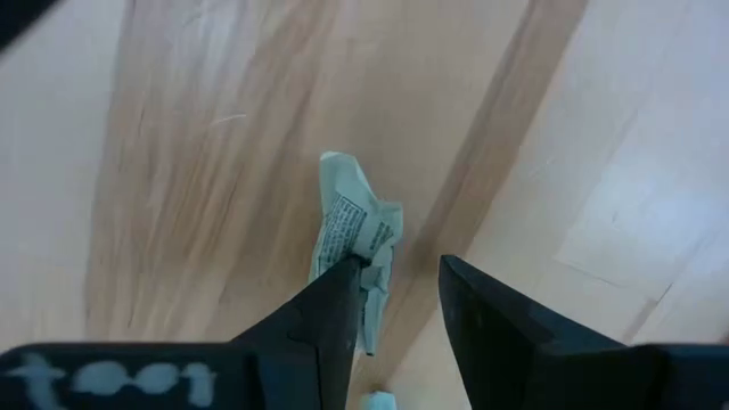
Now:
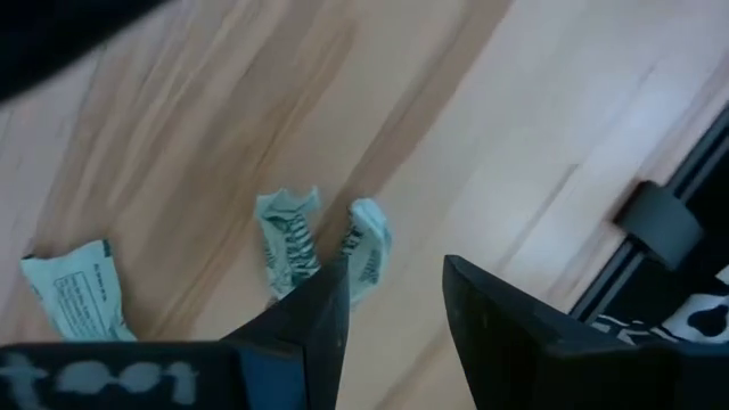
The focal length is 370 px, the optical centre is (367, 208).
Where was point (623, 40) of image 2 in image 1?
[712, 146]
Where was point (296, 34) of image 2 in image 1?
[267, 255]
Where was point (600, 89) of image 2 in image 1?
[685, 213]
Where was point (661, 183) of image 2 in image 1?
out of view
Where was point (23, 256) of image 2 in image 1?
out of view
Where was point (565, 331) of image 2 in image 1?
on the gripper
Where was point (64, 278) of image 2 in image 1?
out of view
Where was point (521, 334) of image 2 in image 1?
on the gripper
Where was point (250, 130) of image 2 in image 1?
hidden
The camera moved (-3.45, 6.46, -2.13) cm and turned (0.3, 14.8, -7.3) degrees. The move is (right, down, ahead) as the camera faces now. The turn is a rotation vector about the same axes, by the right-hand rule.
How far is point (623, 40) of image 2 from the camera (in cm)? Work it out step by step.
Match in image 1: (712, 146)
Lens distortion: small
Corrected for the turn = (712, 146) rotated by (-0.3, -14.8, 7.3) degrees = (569, 190)
Parallax in y = 190 - 40 = 150 px
Pixels from centre = 190 - 208 = -18 px
Depth = (focal length * move down - pixels from centre * move ahead) / parallax = (370 * 6.46 - (-18) * (-2.13)) / 150 = (2390.2 - 38.34) / 150 = 2351.86 / 150 = 15.7 cm
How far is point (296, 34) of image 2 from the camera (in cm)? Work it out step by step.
Match in image 1: (267, 255)
Lens distortion: small
Corrected for the turn = (267, 255) rotated by (-0.3, -14.8, 7.3) degrees = (148, 241)
Parallax in y = 241 - 34 = 207 px
Pixels from centre = 241 - 208 = 33 px
Depth = (focal length * move down - pixels from centre * move ahead) / parallax = (370 * 6.46 - 33 * (-2.13)) / 207 = (2390.2 - (-70.29)) / 207 = 2460.49 / 207 = 11.9 cm
